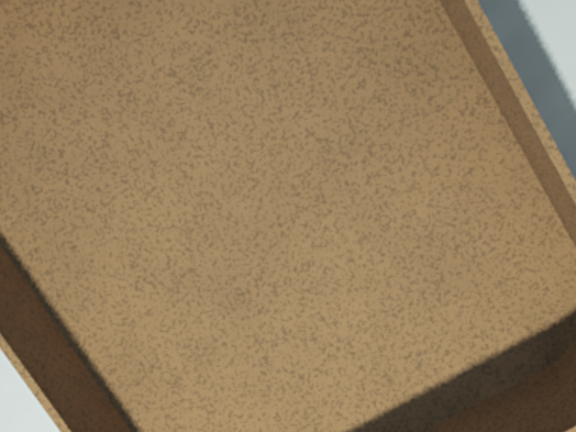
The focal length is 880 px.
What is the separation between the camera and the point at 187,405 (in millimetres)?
466

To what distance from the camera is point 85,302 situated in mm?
450

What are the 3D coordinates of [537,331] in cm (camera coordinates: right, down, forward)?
(12.7, 5.9, 45.9)

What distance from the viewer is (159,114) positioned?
0.426 m

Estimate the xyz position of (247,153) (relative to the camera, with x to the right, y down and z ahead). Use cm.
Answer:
(-2.0, -3.1, 43.2)

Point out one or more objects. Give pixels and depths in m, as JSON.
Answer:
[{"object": "bin", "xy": [258, 209], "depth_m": 0.440}]

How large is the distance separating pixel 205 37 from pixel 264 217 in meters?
0.093

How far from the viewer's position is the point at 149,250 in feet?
1.457

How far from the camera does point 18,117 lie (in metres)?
0.425

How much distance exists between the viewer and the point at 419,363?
1.518ft

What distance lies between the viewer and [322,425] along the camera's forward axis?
47.1 centimetres

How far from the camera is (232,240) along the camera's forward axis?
0.444 metres
